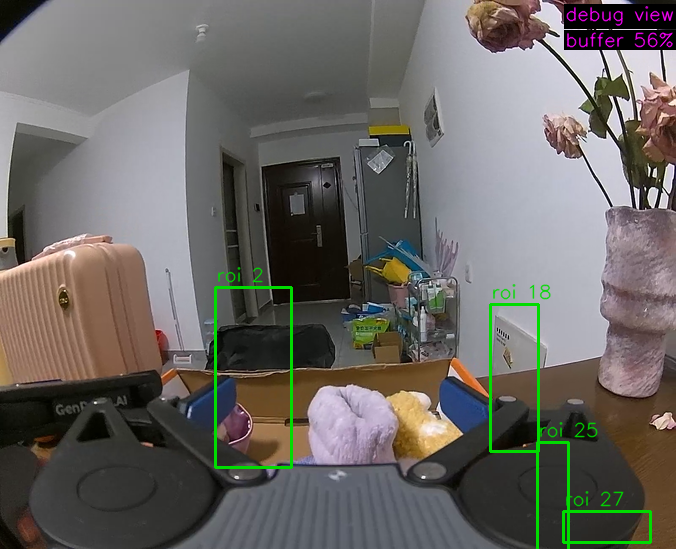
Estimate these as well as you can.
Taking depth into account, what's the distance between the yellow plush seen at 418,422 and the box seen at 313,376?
~14.0 cm
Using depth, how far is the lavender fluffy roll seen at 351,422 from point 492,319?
~134.5 cm
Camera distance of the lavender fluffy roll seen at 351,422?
~17.2 cm
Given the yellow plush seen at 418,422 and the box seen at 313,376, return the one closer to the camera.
the yellow plush
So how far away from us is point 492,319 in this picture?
~132.2 cm
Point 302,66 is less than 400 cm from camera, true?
yes
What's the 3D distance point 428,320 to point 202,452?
~192.5 cm
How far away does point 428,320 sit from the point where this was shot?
~189.4 cm
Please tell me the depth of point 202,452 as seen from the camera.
~6.0 cm
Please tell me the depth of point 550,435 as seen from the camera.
~6.2 cm
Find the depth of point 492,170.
~113.4 cm
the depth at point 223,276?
~320.1 cm
